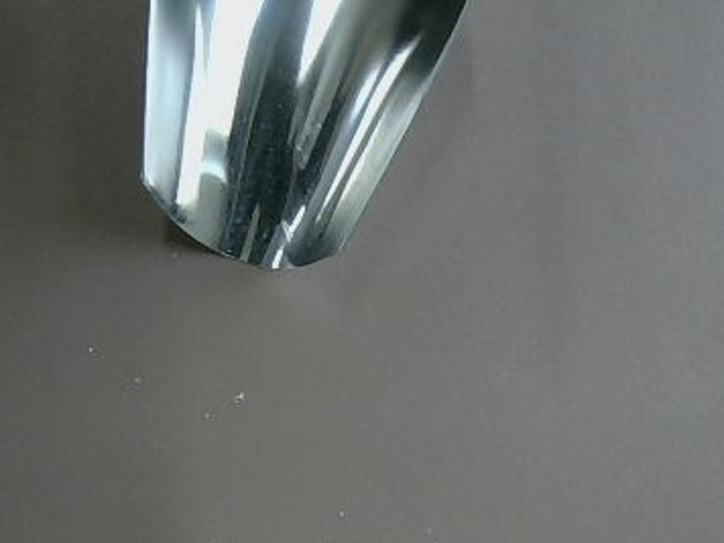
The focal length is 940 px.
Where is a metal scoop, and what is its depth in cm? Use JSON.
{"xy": [299, 33], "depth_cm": 29.9}
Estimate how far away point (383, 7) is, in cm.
29.6
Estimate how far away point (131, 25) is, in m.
0.317
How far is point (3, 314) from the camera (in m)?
0.318
